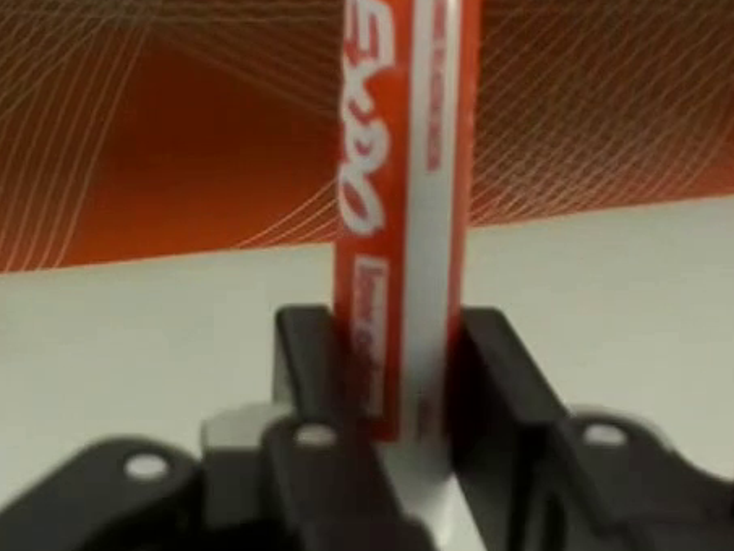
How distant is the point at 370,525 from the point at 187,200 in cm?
98.7

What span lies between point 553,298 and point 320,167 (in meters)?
0.374

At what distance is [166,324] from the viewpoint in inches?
47.41

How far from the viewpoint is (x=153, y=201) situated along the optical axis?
1064mm

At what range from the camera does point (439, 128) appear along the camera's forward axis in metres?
0.155

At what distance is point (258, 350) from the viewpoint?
123.3 centimetres

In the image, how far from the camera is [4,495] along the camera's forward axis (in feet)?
3.716

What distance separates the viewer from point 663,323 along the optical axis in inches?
54.87

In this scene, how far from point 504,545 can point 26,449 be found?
1066mm

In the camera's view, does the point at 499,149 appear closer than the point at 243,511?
No

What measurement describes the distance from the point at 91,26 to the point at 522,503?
0.995 m

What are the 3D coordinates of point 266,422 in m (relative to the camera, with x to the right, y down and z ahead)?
(-0.012, 0.017, 0.139)

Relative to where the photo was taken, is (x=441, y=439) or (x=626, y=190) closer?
(x=441, y=439)

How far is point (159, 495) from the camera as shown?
0.375 feet

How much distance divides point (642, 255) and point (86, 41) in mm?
678

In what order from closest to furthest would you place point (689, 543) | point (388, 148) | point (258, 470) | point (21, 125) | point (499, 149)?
point (689, 543)
point (258, 470)
point (388, 148)
point (21, 125)
point (499, 149)

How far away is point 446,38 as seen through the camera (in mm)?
152

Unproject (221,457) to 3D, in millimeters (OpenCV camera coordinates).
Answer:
(-16, 20, 131)

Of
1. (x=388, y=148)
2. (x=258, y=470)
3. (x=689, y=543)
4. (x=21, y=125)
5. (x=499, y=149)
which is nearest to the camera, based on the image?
(x=689, y=543)

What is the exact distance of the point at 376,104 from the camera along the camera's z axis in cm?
15.4

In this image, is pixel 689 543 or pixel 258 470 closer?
pixel 689 543

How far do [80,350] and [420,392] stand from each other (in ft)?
3.463

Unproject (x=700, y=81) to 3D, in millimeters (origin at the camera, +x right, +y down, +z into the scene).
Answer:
(312, -186, 1200)
